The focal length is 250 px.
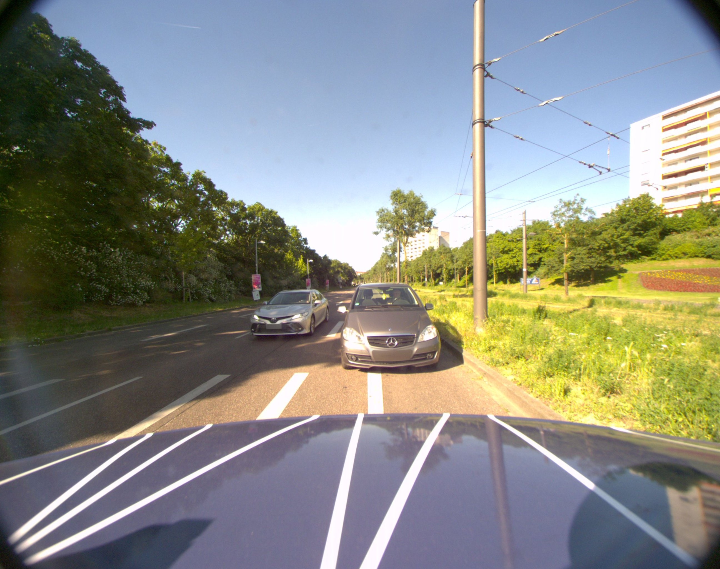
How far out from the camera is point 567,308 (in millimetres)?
13966

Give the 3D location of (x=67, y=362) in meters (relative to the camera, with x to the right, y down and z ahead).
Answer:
(-7.32, 1.87, 6.30)

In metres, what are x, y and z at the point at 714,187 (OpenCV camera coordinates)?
(74.31, -21.02, 53.17)

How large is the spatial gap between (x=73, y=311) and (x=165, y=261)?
8.71m

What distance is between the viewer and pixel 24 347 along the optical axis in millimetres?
7617

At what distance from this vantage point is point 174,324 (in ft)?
41.0

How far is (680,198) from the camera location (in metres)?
58.1

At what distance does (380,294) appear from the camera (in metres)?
5.56

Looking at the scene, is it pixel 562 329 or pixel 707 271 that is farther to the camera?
pixel 707 271

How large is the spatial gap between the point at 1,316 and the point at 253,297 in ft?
64.3

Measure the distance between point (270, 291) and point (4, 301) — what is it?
2209cm

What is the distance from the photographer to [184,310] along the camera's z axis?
1652 centimetres

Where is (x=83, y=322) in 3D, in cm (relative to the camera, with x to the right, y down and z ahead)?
(-1269, 163, 1155)

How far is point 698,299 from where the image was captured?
72.0ft

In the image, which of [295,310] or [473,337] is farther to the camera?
[295,310]

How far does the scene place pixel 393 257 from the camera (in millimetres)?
30383

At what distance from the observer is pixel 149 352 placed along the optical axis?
7023 millimetres

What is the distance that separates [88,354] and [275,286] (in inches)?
1094

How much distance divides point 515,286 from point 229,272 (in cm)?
4773

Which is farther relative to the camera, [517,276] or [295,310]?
[517,276]

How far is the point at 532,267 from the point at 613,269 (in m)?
10.8

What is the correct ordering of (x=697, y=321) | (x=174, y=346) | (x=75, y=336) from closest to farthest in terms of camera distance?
1. (x=174, y=346)
2. (x=75, y=336)
3. (x=697, y=321)

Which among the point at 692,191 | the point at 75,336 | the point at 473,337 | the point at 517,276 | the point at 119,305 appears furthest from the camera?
the point at 692,191
